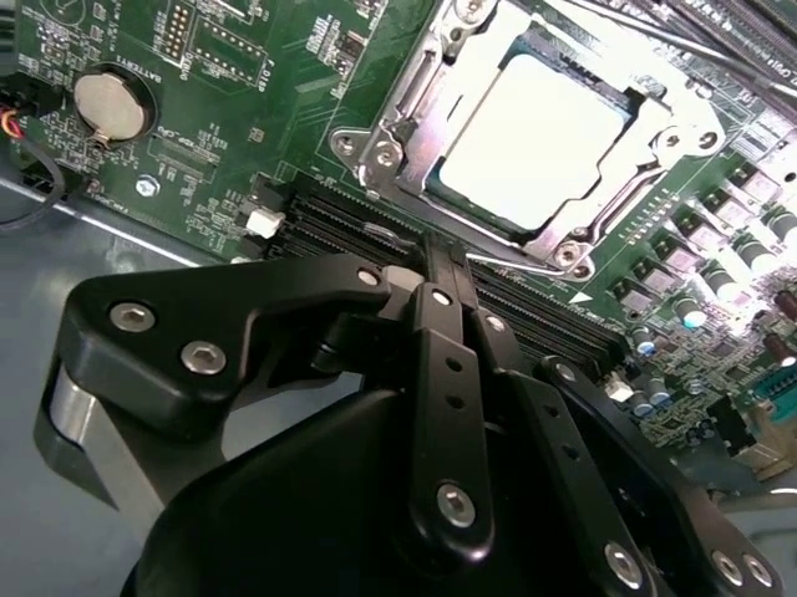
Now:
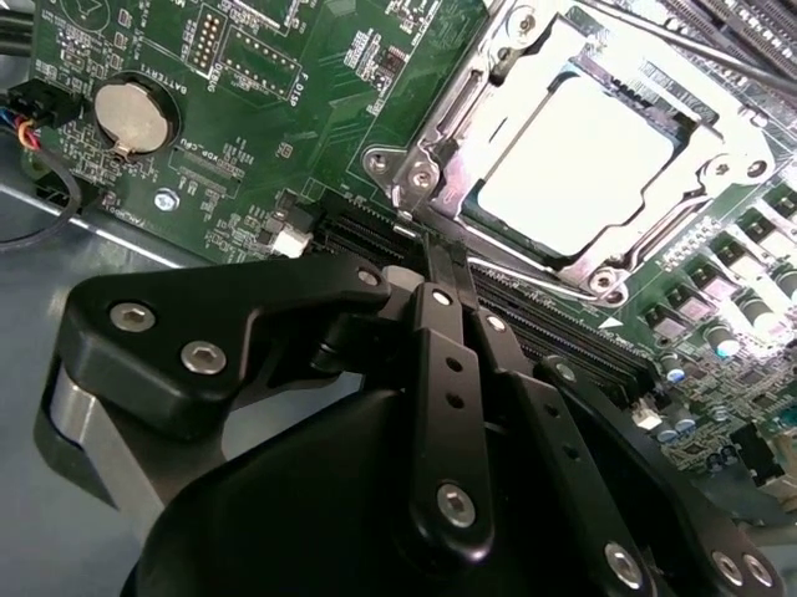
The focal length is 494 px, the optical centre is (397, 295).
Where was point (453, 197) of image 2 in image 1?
[416, 174]
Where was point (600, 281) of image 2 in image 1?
[565, 255]
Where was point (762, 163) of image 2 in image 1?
[713, 135]
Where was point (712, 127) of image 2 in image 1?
[661, 100]
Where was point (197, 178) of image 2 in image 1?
[175, 164]
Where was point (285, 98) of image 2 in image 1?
[254, 85]
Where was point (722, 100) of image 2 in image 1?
[669, 73]
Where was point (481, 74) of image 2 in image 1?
[434, 54]
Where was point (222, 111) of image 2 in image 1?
[195, 98]
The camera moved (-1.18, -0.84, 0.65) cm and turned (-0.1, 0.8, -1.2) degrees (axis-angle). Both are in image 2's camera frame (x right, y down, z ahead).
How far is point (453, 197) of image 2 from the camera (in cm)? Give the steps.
In image 1: (416, 174)
Lens distortion: small
Without the rotation = (416, 174) rotated by (0.1, -0.8, 1.2) degrees = (412, 173)
Disparity in x = 412 - 453 = -41 px
Pixels from centre = 412 - 397 = 15 px
Depth = (focal length * move right - pixels from centre * move ahead) / disparity = (494 * (-1.18) - 15 * 0.65) / (-41) = (-582.92 - 9.75) / (-41) = -592.67 / (-41) = 14.5 cm
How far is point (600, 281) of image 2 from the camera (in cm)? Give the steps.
In image 1: (565, 255)
Lens distortion: small
Without the rotation = (565, 255) rotated by (0.1, -0.8, 1.2) degrees = (558, 258)
Disparity in x = 558 - 600 = -42 px
Pixels from centre = 558 - 397 = 161 px
Depth = (focal length * move right - pixels from centre * move ahead) / disparity = (494 * (-1.18) - 161 * 0.65) / (-42) = (-582.92 - 104.65) / (-42) = -687.57 / (-42) = 16.4 cm
